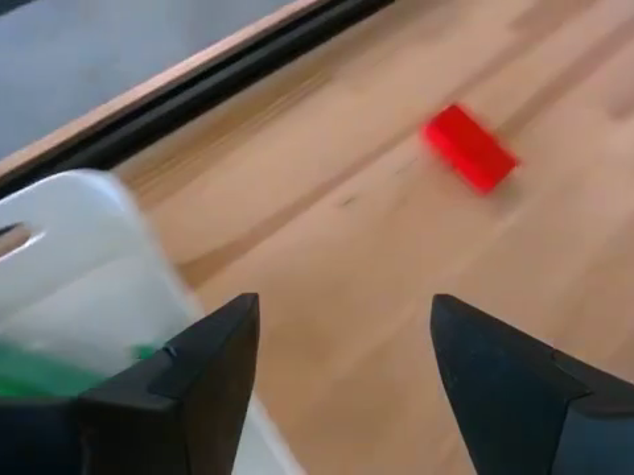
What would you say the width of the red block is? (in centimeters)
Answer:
3.1 cm.
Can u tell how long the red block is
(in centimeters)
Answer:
5.8 cm.
